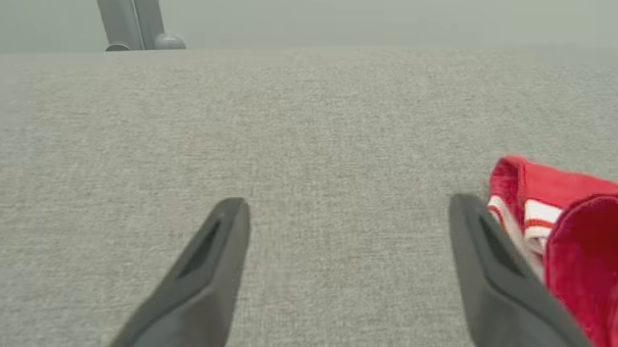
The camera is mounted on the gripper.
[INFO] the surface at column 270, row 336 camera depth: 17 cm
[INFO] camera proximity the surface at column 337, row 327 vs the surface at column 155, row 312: the surface at column 155, row 312
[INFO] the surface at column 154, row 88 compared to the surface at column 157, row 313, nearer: the surface at column 157, row 313
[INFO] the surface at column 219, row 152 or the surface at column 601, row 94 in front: the surface at column 219, row 152
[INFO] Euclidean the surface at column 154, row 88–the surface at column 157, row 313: 25 cm
